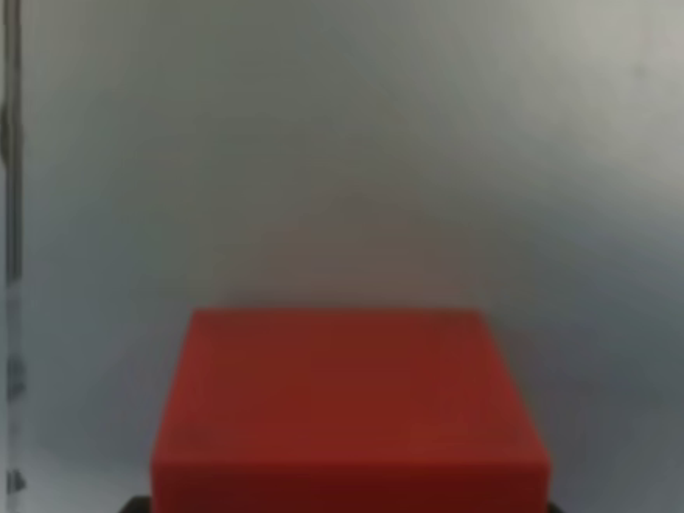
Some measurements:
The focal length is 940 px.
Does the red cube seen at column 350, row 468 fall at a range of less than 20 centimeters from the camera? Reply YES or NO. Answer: YES
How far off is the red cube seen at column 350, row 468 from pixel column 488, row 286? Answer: 4.3 centimeters
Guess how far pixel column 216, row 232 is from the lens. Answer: 12.4 centimeters
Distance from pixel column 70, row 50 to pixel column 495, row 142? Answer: 5.3 centimeters
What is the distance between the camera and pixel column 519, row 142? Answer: 11.8 centimeters
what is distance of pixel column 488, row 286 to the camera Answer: 12.5 centimeters
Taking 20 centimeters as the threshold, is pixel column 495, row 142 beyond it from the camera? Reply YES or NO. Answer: NO
